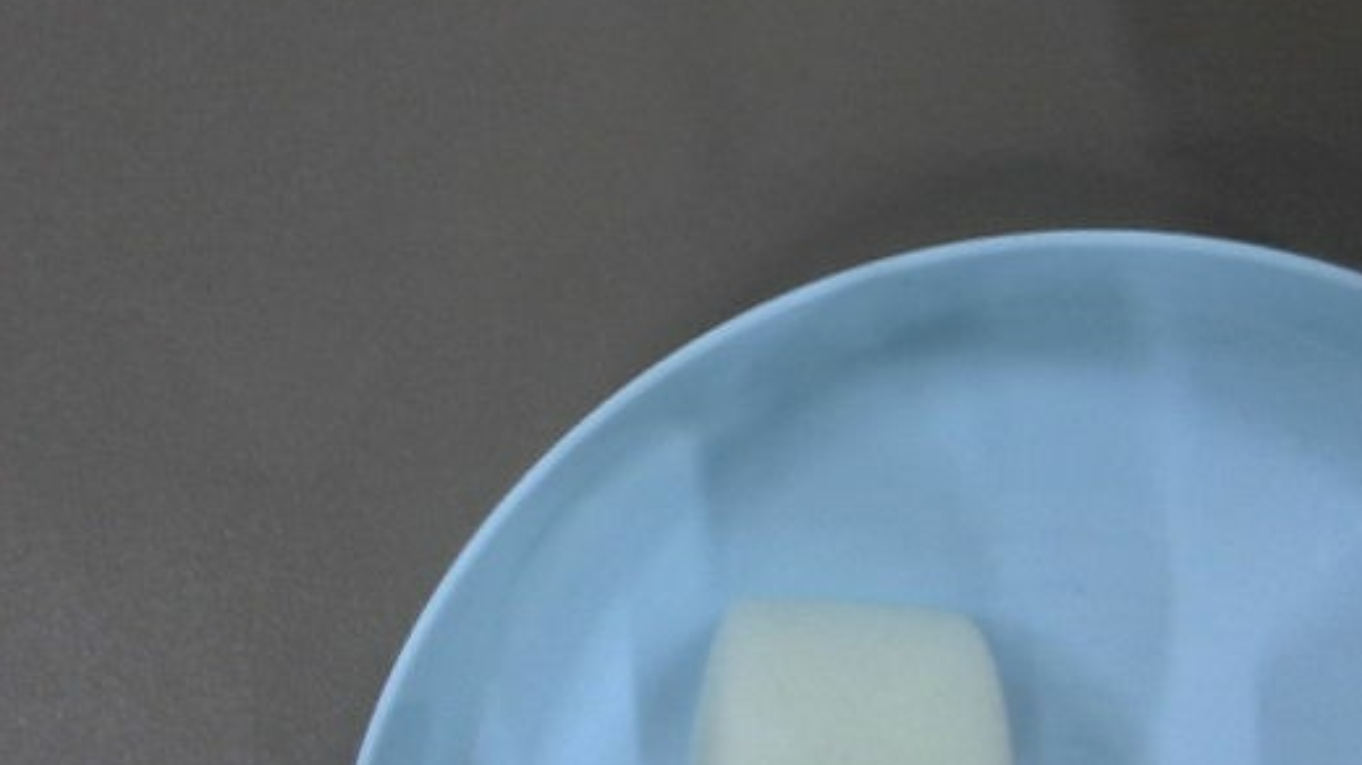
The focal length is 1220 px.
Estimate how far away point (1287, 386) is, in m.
0.153
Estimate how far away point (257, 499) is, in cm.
16.7
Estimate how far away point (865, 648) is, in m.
0.144
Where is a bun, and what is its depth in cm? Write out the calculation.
Pixel: (844, 737)
Opposite edges: (698, 733), (1007, 733)
Apparent size = 1007 - 698 = 309 px
Actual size ≈ 3.5 cm
Depth = focal length · actual size / apparent size = 1220 · 3.5 / 309 = 13.8 cm
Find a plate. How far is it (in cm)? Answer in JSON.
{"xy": [1172, 501], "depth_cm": 16.0}
